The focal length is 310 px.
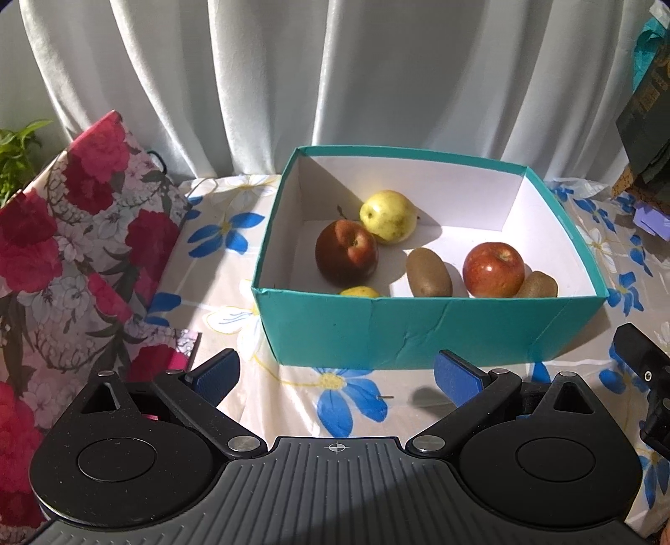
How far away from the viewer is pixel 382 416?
24.4 cm

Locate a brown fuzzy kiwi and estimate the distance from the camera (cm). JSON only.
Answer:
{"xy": [428, 273], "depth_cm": 29.3}

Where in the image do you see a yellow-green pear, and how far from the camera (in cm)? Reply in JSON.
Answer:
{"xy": [388, 216], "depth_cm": 33.5}

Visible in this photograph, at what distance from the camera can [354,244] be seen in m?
0.307

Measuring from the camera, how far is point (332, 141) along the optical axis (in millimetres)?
440

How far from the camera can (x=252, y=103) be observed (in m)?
0.376

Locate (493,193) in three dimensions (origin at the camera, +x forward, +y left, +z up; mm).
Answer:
(351, -200, 106)

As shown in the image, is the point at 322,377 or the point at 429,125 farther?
the point at 429,125

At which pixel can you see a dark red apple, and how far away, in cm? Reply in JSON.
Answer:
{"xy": [346, 253], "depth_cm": 30.2}

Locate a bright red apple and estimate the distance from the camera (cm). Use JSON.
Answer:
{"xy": [493, 268], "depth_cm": 28.2}

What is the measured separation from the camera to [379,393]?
257 mm

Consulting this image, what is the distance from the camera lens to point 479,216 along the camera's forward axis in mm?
381

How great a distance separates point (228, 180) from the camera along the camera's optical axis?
0.479 metres

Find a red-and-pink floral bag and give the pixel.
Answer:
(80,252)

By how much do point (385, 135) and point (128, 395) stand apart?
0.479 m

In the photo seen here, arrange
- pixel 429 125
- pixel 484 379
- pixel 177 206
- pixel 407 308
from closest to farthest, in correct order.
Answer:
pixel 484 379, pixel 407 308, pixel 177 206, pixel 429 125

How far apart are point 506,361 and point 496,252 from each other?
11.0 centimetres

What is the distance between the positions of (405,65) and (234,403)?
46.3 centimetres

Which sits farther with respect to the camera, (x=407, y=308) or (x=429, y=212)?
(x=429, y=212)

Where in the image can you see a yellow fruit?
(359, 291)

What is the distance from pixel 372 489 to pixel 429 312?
0.159 meters

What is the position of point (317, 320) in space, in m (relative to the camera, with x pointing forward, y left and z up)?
(0.211, 0.012, -0.029)

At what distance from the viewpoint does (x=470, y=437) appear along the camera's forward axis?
6.5 cm
